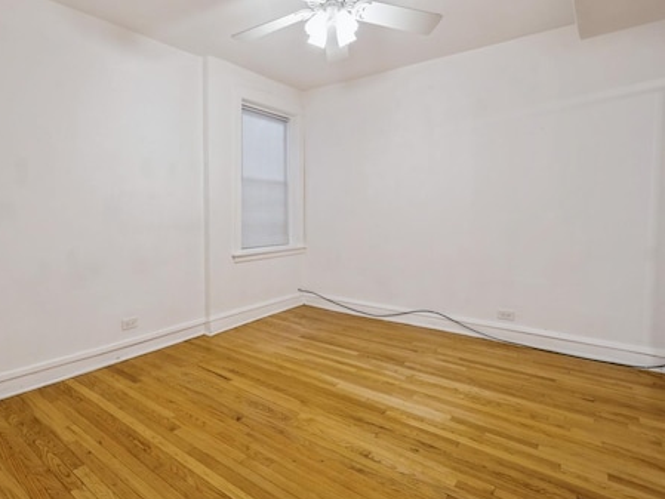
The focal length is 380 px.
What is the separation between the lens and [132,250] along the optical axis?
2748 mm

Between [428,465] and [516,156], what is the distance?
2493 millimetres

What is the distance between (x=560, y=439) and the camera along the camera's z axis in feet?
6.65

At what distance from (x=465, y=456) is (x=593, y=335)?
182 centimetres

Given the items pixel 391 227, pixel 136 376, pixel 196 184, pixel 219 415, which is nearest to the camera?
pixel 219 415

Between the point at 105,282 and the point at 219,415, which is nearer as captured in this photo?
the point at 219,415

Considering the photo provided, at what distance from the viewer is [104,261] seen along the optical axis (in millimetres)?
2564

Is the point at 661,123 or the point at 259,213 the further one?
the point at 259,213

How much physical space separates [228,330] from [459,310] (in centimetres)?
208

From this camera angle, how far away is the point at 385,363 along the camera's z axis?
112 inches

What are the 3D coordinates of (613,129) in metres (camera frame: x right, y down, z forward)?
(1.94, -0.85, 2.91)

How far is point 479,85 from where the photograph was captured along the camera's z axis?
3.35 metres

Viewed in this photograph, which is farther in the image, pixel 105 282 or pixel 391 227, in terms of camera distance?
pixel 391 227

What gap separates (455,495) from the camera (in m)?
1.59

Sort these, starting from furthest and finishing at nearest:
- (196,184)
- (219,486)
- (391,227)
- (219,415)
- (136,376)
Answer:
(391,227)
(196,184)
(136,376)
(219,415)
(219,486)

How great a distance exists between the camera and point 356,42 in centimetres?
304

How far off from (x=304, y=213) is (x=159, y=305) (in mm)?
2012

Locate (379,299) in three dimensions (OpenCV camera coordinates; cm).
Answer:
(45, 50, 400)

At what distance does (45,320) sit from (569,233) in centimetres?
373

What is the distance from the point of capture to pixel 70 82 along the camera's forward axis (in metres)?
2.28

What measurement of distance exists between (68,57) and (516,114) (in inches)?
132

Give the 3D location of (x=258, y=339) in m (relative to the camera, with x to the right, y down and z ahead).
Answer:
(-0.65, 0.77, 3.25)

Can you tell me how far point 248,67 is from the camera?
3.49 metres
